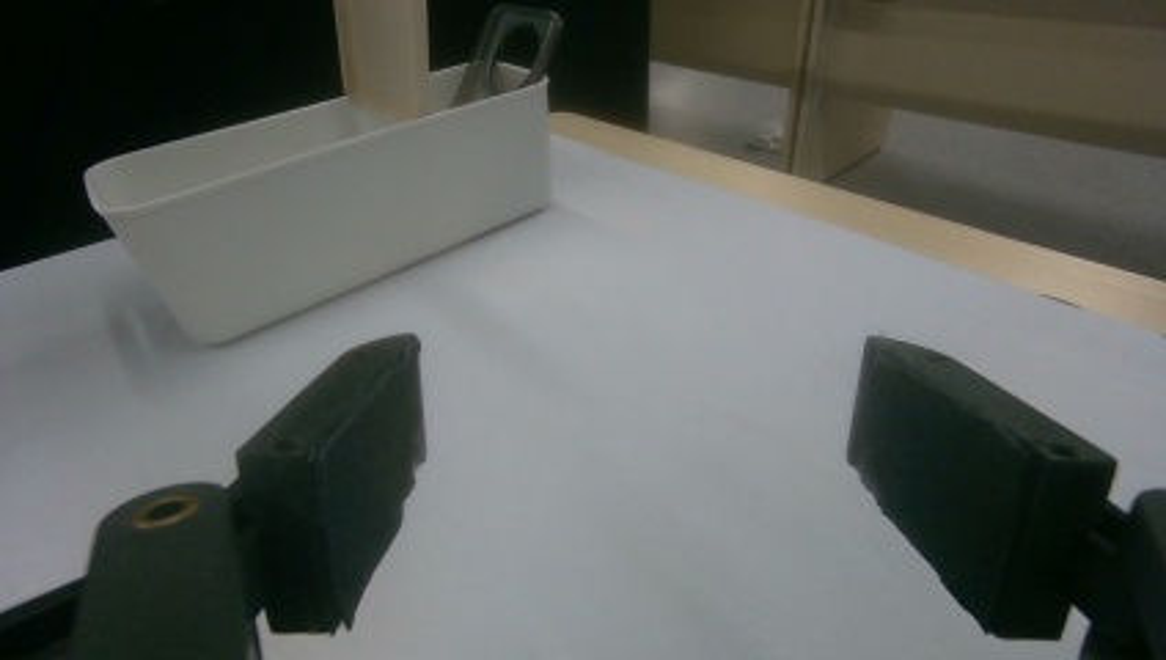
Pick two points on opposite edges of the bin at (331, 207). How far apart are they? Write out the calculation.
Physical size ≈ 25.8 cm
Opposite edges: (138, 261), (546, 109)
Apparent size = √((546 − 138)² + (261 − 109)²) = 435 px
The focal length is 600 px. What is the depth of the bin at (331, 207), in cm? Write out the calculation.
Distance from the camera = focal length × physical size ÷ apparent size = 600 × 25.8 ÷ 435 = 35.6 cm
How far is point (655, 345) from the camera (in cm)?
32.4
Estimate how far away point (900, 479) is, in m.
0.087
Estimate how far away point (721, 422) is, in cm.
27.7
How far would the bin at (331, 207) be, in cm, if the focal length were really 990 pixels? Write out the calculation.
Distance from the camera = focal length × physical size ÷ apparent size = 990 × 25.8 ÷ 435 = 58.7 cm
